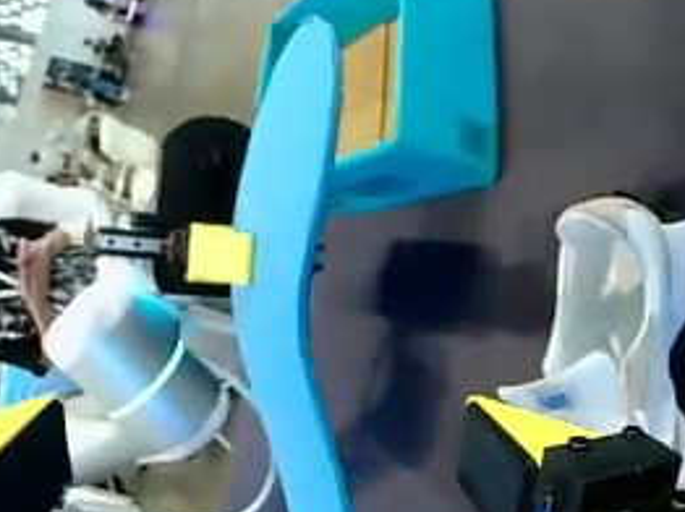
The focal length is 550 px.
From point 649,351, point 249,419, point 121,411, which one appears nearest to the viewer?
point 649,351

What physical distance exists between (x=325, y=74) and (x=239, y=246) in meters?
0.08

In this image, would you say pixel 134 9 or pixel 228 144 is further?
pixel 134 9

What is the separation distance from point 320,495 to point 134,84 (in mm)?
7042

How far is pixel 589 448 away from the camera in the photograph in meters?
0.08

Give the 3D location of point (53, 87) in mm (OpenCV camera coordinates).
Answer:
(-3598, -2093, 5992)

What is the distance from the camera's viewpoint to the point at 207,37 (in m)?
4.83

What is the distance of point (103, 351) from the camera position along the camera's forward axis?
1.393ft

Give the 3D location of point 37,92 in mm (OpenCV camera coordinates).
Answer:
(-3793, -2022, 5925)

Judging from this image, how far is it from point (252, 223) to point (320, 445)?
3.91 inches

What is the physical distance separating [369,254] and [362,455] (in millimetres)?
272

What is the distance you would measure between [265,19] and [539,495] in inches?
155.55

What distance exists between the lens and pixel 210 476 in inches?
123.70

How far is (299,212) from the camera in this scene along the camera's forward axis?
0.660 ft

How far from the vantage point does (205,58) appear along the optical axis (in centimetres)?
476.5

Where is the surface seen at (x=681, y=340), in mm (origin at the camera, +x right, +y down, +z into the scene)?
(267, 71, 371)

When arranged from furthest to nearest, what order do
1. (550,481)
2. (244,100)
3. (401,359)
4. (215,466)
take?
(244,100), (215,466), (401,359), (550,481)

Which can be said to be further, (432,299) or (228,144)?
(432,299)

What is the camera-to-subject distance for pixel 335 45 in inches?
8.27

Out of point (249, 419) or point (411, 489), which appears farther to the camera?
point (249, 419)

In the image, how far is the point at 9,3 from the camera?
18.752 ft

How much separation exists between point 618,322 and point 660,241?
0.264 ft

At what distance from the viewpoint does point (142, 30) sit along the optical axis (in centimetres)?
634.1
